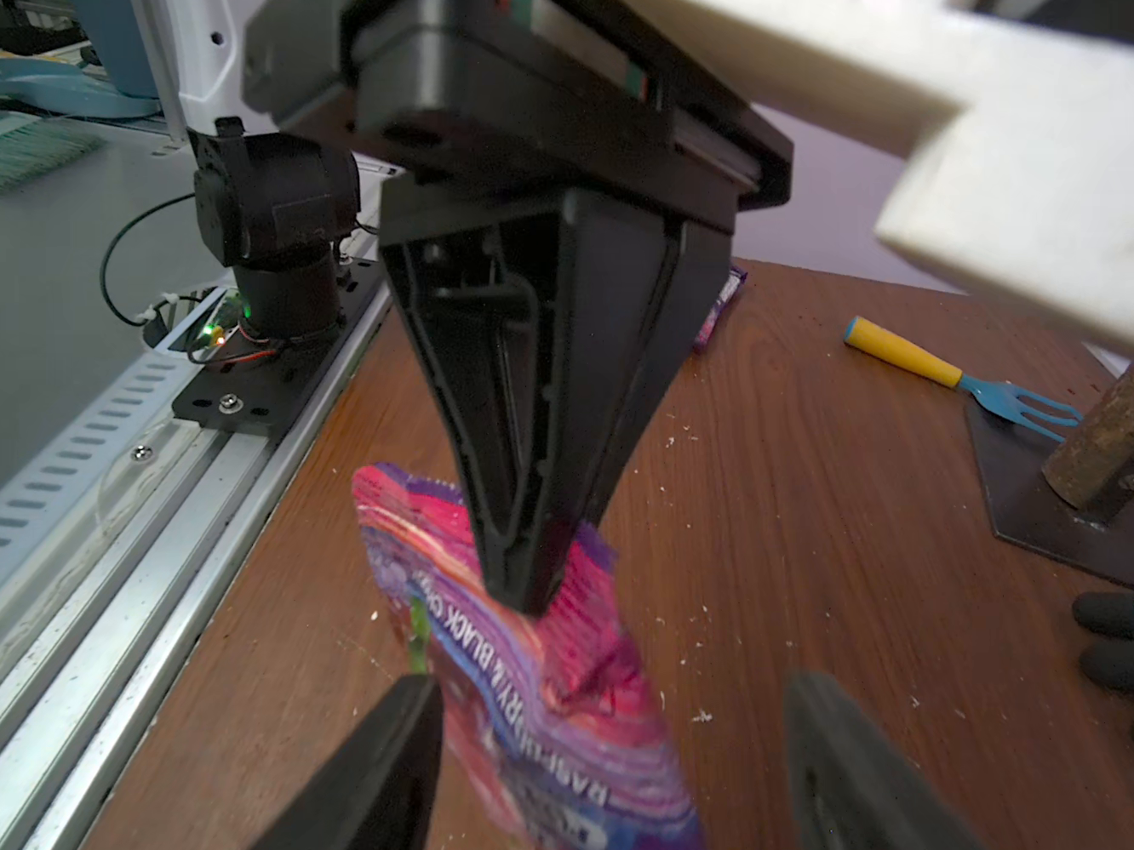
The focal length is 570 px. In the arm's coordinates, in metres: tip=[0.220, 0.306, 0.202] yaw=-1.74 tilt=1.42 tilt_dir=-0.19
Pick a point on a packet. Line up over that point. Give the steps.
Packet: pixel (544, 715)
Spot straight below the gripper: (566, 795)
Offset right in the picture ≈ -0.007 m
Offset up in the picture ≈ 0.010 m
Picture right, in the arm's axes = (cos(yaw), sin(yaw)) = (cos(-1.74), sin(-1.74)) = (-0.168, -0.986)
Picture up, in the arm's axes = (-sin(yaw), cos(yaw)) = (0.986, -0.168)
Move = offset right × picture right + offset up × picture up = -0.007 × (-0.168, -0.986) + 0.010 × (0.986, -0.168) = (0.011, 0.005) m
Goal = tip + move = (0.220, 0.306) + (0.011, 0.005) = (0.231, 0.311) m
Distance to move = √(0.011² + 0.005²) = 0.012 m
Lined up already (within 0.02 m)? 0.012 < 0.02, so yes
